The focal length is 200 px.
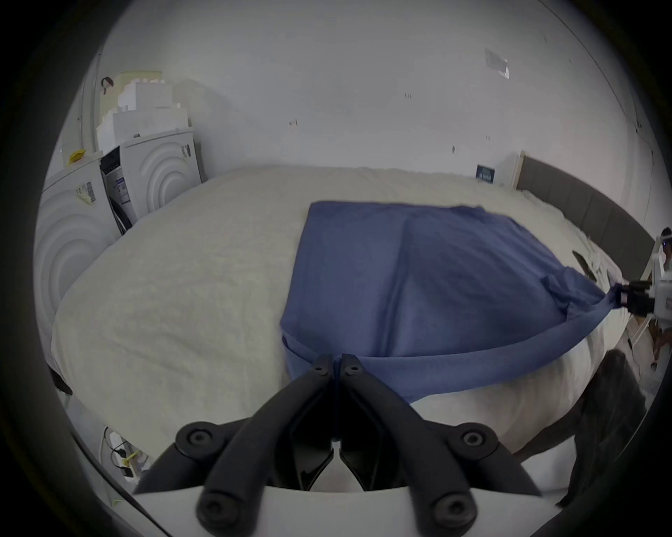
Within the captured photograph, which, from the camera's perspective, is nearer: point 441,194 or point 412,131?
point 441,194

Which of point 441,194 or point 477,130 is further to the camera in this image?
point 477,130

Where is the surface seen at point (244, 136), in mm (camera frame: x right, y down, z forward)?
(-543, -788, 923)

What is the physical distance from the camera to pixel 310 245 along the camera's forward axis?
30.6cm

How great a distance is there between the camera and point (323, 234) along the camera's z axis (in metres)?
0.329

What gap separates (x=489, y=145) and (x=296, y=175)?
1307mm

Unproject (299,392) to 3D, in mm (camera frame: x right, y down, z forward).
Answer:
(-15, 51, 71)

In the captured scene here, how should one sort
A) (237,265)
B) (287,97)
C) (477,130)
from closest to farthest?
(237,265), (287,97), (477,130)

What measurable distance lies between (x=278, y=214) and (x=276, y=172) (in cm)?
54.5

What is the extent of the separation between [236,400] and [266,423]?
0.126 metres

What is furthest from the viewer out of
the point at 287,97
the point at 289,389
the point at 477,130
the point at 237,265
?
the point at 477,130

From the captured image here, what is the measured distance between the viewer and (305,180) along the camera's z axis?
26.01 inches

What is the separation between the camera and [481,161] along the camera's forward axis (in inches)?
39.23

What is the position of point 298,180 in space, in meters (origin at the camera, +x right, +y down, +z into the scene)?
(-0.137, -0.316, 0.658)

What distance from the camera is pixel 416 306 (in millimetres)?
217

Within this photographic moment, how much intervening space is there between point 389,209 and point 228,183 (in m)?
0.668

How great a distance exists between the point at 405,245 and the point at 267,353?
0.830 ft

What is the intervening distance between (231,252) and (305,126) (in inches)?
38.92

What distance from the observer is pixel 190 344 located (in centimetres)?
17.1

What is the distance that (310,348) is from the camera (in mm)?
177

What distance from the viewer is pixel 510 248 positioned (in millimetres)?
325

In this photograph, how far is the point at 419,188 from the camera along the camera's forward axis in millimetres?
633

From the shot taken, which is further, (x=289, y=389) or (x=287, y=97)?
(x=287, y=97)
